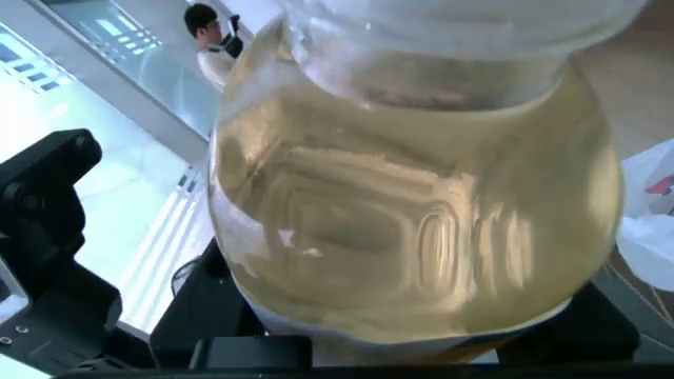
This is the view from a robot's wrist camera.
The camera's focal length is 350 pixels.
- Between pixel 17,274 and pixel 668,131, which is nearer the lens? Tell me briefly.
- Pixel 17,274, by the look of it.
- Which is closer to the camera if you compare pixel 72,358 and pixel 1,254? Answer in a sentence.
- That would be pixel 1,254.
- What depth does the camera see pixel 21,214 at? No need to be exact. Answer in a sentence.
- Its depth is about 188 mm.
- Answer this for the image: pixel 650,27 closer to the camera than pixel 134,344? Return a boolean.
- false
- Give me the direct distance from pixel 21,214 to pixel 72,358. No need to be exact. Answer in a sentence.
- I get 119 mm.
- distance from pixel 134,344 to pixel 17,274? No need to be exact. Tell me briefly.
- ~111 mm
